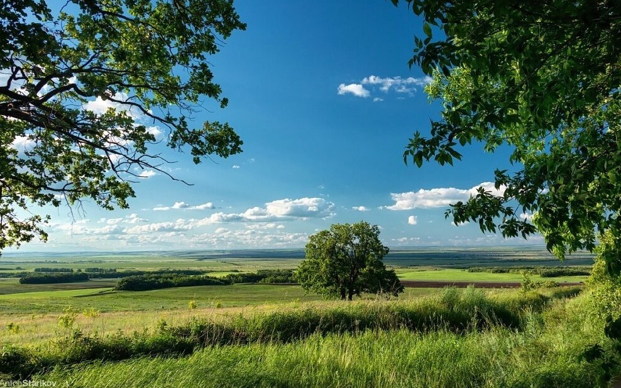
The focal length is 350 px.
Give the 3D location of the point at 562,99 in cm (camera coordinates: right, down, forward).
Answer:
(339, -128, 467)

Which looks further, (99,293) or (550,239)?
(99,293)

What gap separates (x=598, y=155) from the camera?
3.86 m

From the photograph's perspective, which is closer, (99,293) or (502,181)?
(502,181)

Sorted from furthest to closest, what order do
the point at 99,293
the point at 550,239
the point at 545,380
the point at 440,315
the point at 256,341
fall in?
the point at 99,293 → the point at 440,315 → the point at 256,341 → the point at 545,380 → the point at 550,239

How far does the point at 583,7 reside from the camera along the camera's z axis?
2.90 meters

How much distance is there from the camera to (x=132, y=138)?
9529mm

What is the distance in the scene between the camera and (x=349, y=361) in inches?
304

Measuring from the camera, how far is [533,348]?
8692 millimetres

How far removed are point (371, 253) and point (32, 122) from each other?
133 feet

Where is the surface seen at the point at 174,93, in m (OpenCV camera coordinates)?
(-3.84, -2.84, 9.74)

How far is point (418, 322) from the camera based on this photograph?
15.0 metres

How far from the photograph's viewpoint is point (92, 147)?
10974 millimetres

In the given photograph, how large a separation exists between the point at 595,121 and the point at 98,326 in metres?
19.1

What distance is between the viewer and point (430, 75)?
361cm

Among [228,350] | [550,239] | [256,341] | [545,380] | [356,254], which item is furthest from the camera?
[356,254]

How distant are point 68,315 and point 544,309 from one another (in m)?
22.5

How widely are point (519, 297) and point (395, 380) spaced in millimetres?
19635

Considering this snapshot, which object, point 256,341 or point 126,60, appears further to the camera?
point 256,341

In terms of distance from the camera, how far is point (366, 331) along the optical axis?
11186mm

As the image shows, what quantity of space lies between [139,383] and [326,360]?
12.8 ft

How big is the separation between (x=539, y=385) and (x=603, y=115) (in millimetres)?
4764

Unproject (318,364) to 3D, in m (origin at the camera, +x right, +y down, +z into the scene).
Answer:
(0.19, 3.76, 7.62)
